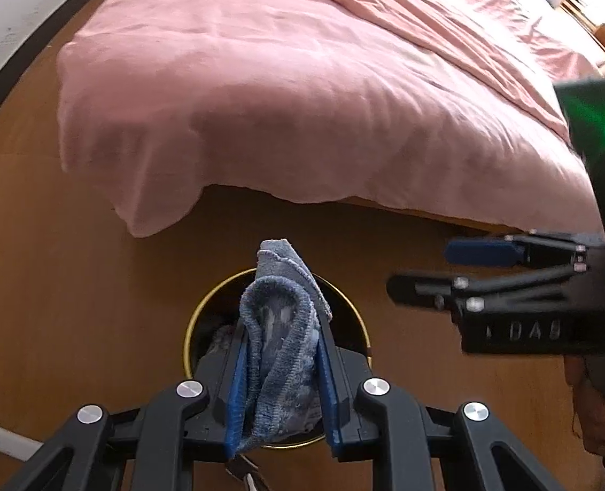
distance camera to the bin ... 44.6 centimetres
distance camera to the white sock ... no white sock visible
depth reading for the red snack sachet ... not in frame
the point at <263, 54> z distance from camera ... 33.6 centimetres
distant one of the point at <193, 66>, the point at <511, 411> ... the point at <511, 411>
